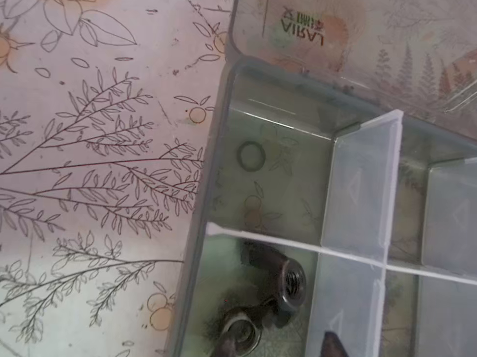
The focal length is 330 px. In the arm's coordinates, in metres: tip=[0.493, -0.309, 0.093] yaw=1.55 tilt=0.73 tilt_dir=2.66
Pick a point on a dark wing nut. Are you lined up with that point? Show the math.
Dark wing nut: pixel (285, 286)
Spot straight below the gripper: (221, 299)
Error right in the image ≈ 0.023 m
Error up in the image ≈ 0.008 m
Image right, in the arm's axes = (cos(yaw), sin(yaw)) = (cos(1.55), sin(1.55)) = (0.021, 1.000)
Image up, in the arm's axes = (-sin(yaw), cos(yaw)) = (-1.000, 0.021)
Move = error right · image right + error up · image up = 0.023 · (0.021, 1.000) + 0.008 · (-1.000, 0.021) = (-0.008, 0.023) m
Target = tip + move = (0.493, -0.309) + (-0.008, 0.023) = (0.485, -0.286) m
Distance to move = √((-0.008)² + 0.023²) = 0.024 m
Lined up (within 0.02 m)? 0.024 ≥ 0.02, so no
